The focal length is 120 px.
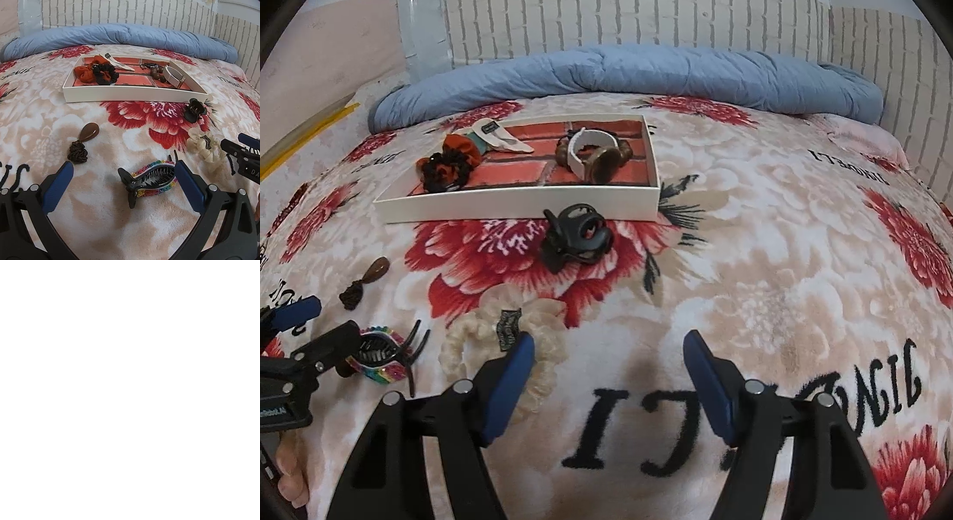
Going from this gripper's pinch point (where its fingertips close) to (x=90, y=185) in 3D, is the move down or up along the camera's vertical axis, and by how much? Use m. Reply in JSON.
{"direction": "down", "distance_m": 0.034}

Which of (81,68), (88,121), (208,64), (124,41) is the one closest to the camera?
(88,121)

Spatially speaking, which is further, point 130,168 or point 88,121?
point 88,121

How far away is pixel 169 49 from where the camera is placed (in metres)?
0.681

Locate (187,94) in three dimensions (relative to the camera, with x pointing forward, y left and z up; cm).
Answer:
(24.9, -13.0, 7.8)

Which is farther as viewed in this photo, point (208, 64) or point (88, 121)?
point (208, 64)

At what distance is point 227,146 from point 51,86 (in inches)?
15.05

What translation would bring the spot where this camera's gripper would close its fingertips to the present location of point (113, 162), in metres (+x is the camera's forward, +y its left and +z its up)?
(0.025, 0.014, -0.011)

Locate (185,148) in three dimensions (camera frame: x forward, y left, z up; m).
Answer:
(0.182, -0.089, -0.030)

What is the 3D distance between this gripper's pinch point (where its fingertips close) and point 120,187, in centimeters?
3.6

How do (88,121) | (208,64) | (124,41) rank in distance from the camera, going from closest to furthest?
(88,121), (124,41), (208,64)

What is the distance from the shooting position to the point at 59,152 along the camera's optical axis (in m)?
0.151

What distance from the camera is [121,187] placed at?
13.5 centimetres

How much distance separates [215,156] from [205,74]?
0.496 meters

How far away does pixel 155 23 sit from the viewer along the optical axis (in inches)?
33.00

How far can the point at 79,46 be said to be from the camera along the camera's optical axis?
0.564 m

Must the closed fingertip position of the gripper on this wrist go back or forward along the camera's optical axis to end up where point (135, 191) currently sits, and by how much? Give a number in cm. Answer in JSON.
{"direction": "back", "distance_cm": 1.9}

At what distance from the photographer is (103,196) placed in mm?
124

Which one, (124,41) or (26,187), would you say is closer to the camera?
(26,187)

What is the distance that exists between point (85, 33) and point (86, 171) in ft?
2.574

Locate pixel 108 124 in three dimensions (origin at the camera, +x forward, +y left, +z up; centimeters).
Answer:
(19.8, 3.4, 0.9)

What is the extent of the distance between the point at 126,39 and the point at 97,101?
63.5 centimetres

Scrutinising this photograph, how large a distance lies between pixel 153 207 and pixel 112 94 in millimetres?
195

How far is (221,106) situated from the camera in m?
0.298

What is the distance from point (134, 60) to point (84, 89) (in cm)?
27.9

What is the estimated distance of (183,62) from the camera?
524 mm

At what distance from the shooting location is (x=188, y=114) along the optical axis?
0.760ft
